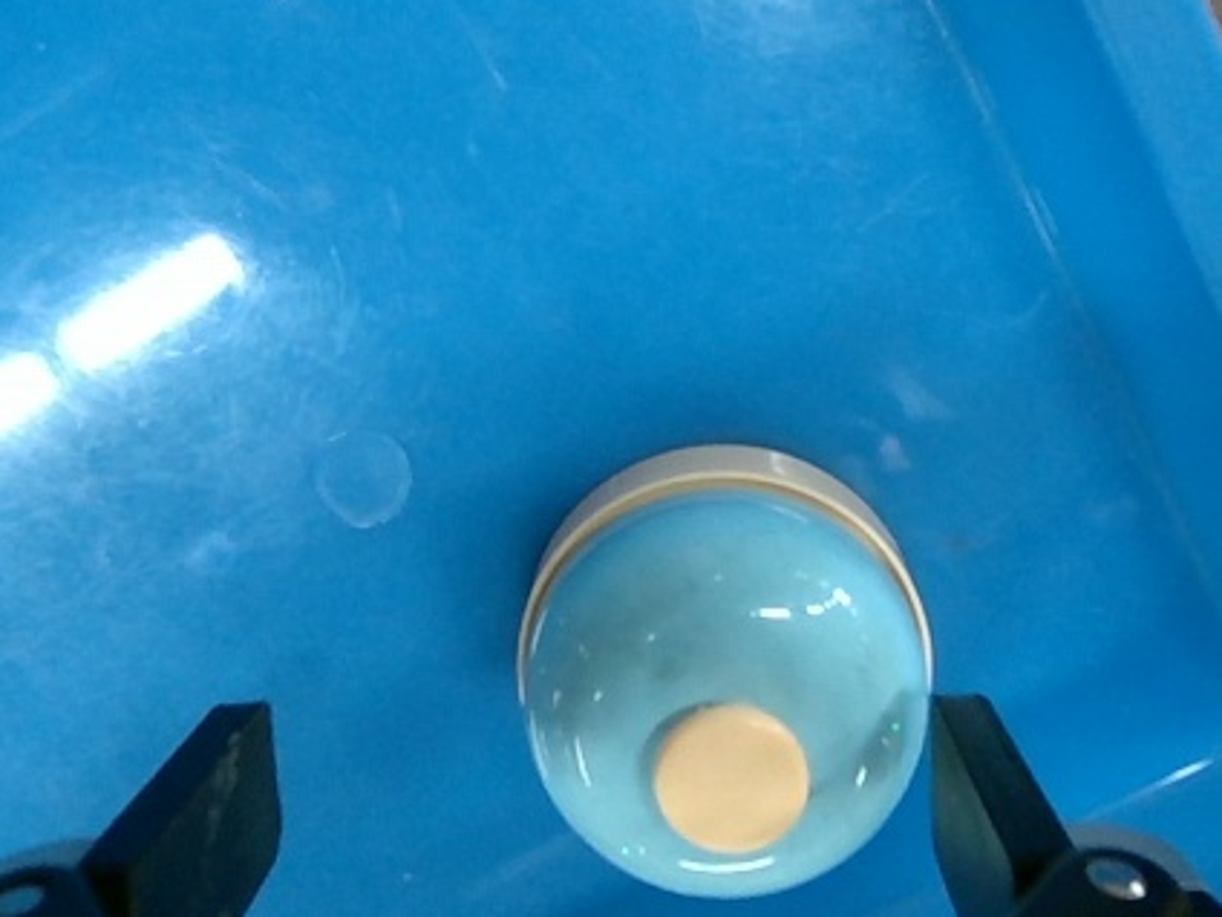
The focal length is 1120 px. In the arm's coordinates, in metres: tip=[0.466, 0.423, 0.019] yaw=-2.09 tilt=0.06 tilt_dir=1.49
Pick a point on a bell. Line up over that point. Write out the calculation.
Bell: pixel (727, 667)
Going straight down, the gripper lands at: (601, 719)
Gap right in the image ≈ 0.018 m
Gap up in the image ≈ 0.014 m
Image right, in the arm's axes = (cos(yaw), sin(yaw)) = (cos(-2.09), sin(-2.09)) = (-0.496, -0.868)
Image up, in the arm's axes = (-sin(yaw), cos(yaw)) = (0.868, -0.496)
Move = gap right × image right + gap up × image up = 0.018 × (-0.496, -0.868) + 0.014 × (0.868, -0.496) = (0.003, -0.023) m
Goal = tip + move = (0.466, 0.423) + (0.003, -0.023) = (0.469, 0.400) m
Distance to move = √(0.003² + (-0.023)²) = 0.023 m
Lined up already (within 0.02 m)? 0.023 ≥ 0.02, so no
